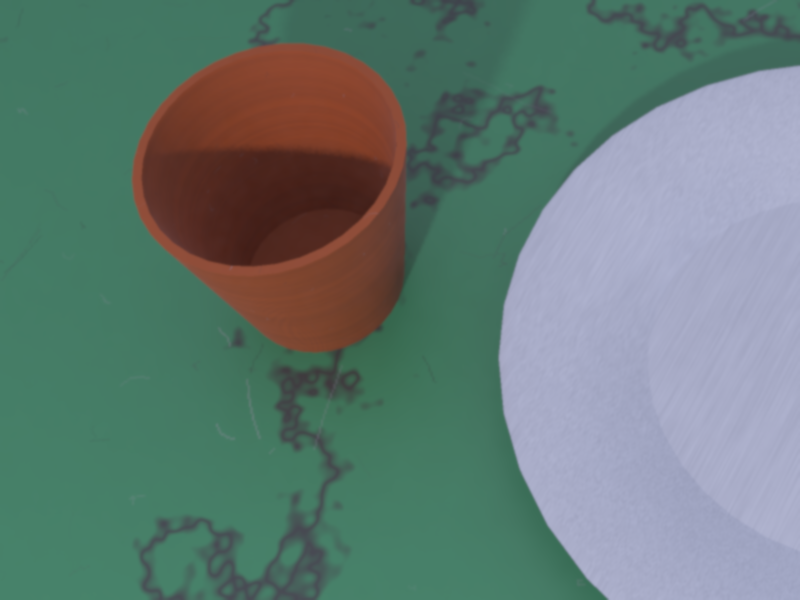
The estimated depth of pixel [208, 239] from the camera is 38.3 centimeters.
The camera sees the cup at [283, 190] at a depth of 40.7 centimeters.
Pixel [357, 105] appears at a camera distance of 36.6 centimeters.
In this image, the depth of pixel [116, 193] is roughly 44.2 centimeters.
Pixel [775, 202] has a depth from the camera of 38.9 centimeters.
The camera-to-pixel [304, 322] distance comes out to 36.4 centimeters.
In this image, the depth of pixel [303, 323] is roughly 36.5 centimeters.
